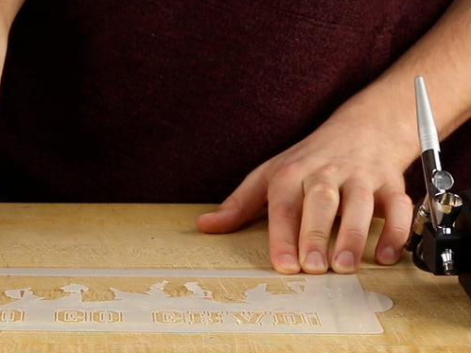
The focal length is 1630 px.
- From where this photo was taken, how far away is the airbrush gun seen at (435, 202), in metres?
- ~1.137 metres
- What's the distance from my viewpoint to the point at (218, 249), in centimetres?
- ~124.8 centimetres
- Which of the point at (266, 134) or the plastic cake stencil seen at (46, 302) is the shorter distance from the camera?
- The plastic cake stencil seen at (46, 302)
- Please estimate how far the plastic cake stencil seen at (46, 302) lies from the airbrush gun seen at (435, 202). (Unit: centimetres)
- ~28.0 centimetres
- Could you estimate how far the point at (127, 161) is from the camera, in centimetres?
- ~155.0 centimetres
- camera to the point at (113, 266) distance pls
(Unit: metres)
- ~1.208 metres
